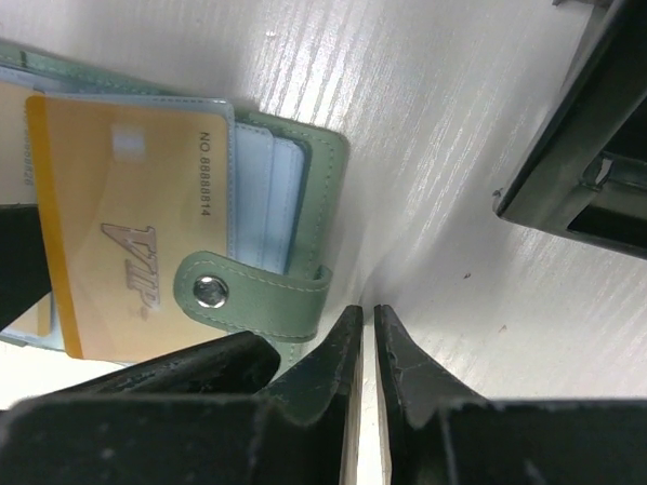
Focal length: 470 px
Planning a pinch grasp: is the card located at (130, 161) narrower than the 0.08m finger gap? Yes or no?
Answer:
Yes.
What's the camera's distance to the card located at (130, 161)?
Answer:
~129mm.
